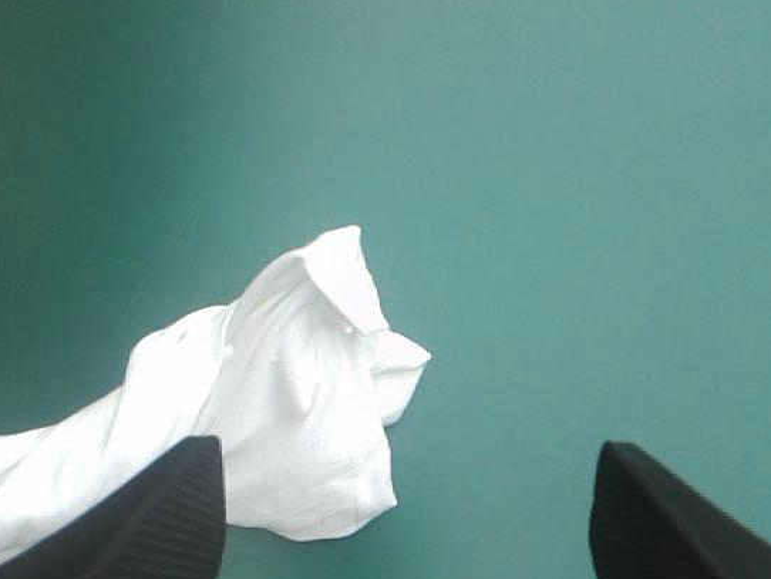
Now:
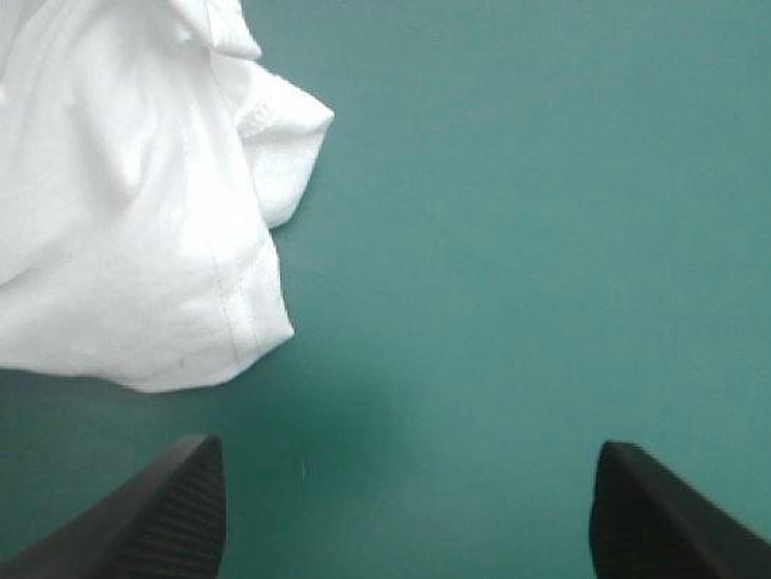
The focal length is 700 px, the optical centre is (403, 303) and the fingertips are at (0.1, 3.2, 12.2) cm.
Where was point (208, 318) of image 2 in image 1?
[342, 492]
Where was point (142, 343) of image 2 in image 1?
[299, 507]
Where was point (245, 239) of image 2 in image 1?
[370, 441]
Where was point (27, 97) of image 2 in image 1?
[249, 357]
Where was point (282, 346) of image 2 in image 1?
[387, 512]
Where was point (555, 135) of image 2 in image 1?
[580, 357]
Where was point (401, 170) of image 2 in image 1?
[474, 386]
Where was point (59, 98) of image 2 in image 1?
[268, 358]
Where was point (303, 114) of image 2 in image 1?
[412, 358]
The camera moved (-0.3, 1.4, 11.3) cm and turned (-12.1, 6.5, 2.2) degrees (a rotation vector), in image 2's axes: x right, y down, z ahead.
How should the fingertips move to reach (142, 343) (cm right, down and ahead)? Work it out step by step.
Same point in image 1: (299, 507)
Lens distortion: small
Without the rotation = (299, 507) rotated by (12.1, -6.5, -2.2) degrees = (227, 362)
Parallax in x = 227 - 142 = 85 px
Pixels from centre = 227 - 403 = -176 px
Depth = (focal length * move right - pixels from centre * move ahead) / parallax = (700 * (-0.3) - (-176) * 11.3) / 85 = (-210 - (-1988.8)) / 85 = 1778.8 / 85 = 20.9 cm
Right of the camera = (x - centre x) * depth / focal length = (142 - 403) * 20.9 / 700 = -7.8 cm
Down from the camera = (y - centre y) * depth / focal length = (343 - 303) * 20.9 / 700 = 1.2 cm
From the fingertips = (right, down, depth) - fingertips = (-7.8, 1.2, 20.9) - (0.1, 3.2, 12.2) = (-7.9, -2.0, 8.7) cm
Between the fingers? no
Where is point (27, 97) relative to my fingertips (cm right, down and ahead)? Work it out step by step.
Same point in image 1: (249, 357)
Lens distortion: small
Without the rotation = (249, 357) rotated by (12.1, -6.5, -2.2) degrees = (161, 215)
Parallax in x = 161 - 27 = 134 px
Pixels from centre = 161 - 403 = -242 px
Depth = (focal length * move right - pixels from centre * move ahead) / parallax = (700 * (-0.3) - (-242) * 11.3) / 134 = (-210 - (-2734.6)) / 134 = 2524.6 / 134 = 18.8 cm
Right of the camera = (x - centre x) * depth / focal length = (27 - 403) * 18.8 / 700 = -10.1 cm
Down from the camera = (y - centre y) * depth / focal length = (97 - 303) * 18.8 / 700 = -5.5 cm
From the fingertips = (right, down, depth) - fingertips = (-10.1, -5.5, 18.8) - (0.1, 3.2, 12.2) = (-10.2, -8.7, 6.6) cm
Between the fingers? no
